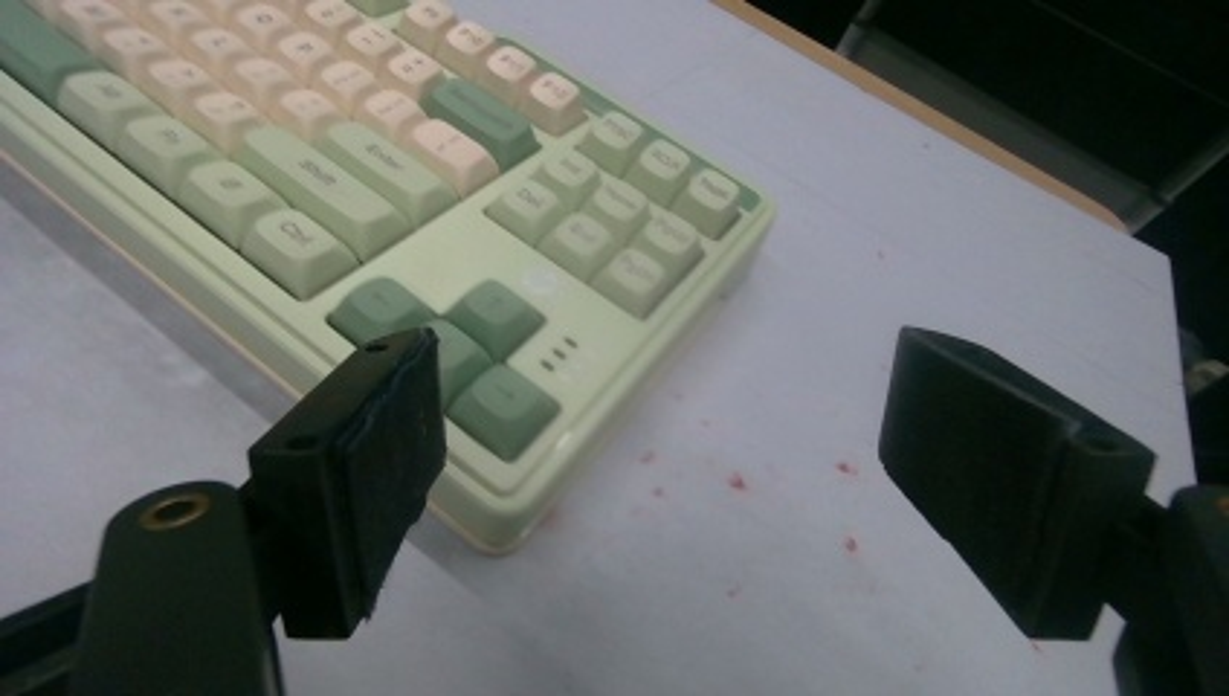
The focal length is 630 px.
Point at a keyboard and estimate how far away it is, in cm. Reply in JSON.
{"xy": [360, 175], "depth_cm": 17.5}
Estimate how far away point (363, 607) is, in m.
0.072
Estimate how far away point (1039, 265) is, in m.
0.323
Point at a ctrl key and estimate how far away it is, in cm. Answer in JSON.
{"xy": [291, 250], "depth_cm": 15.1}
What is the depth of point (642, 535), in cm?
16.3
